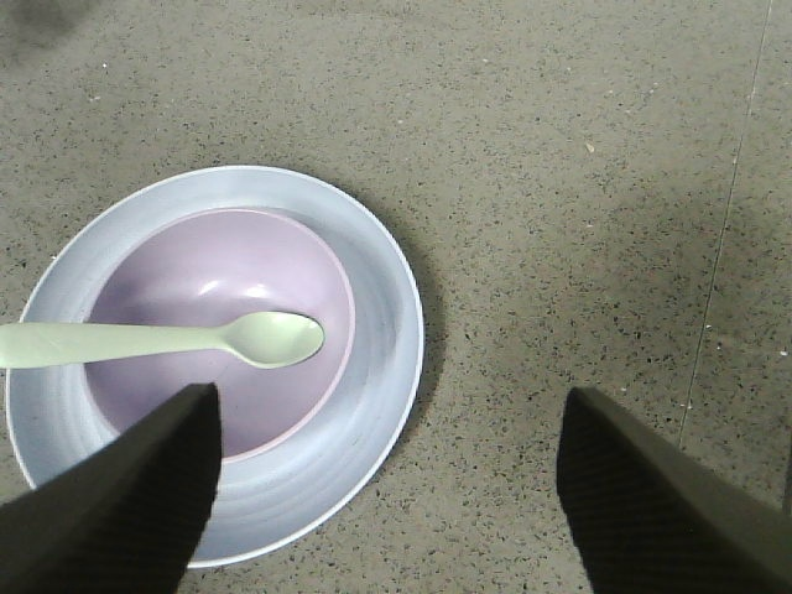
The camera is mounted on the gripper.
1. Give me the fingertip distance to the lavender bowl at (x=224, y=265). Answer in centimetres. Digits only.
25.9
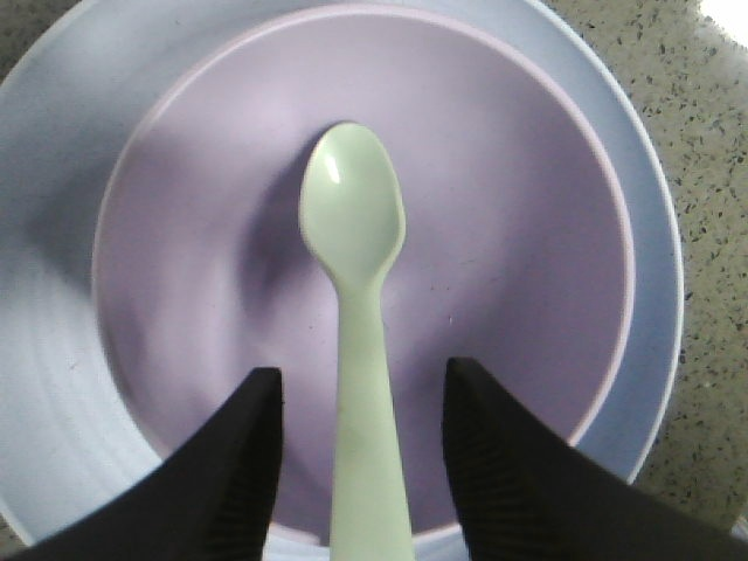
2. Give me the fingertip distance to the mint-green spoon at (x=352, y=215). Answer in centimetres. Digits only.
7.2
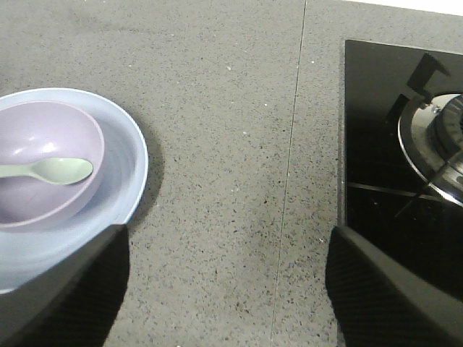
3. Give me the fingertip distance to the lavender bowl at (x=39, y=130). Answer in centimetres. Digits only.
32.7
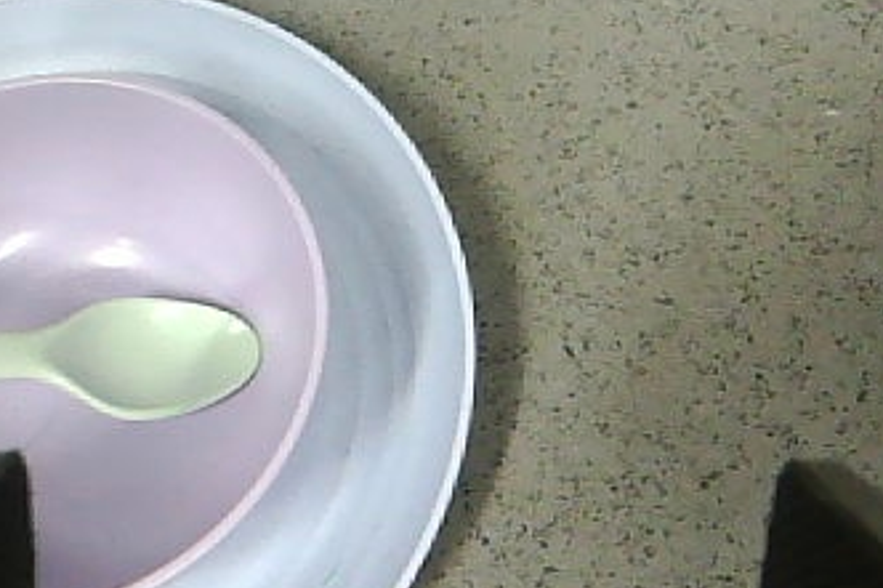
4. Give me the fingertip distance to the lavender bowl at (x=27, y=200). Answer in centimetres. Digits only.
26.1
